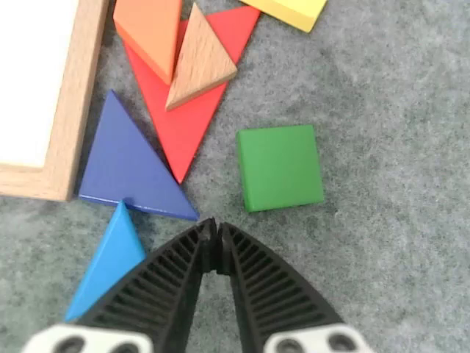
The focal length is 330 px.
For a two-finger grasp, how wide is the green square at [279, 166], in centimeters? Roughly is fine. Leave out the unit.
3

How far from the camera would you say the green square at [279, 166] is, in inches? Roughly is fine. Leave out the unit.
5

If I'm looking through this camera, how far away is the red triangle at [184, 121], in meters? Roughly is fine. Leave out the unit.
0.14

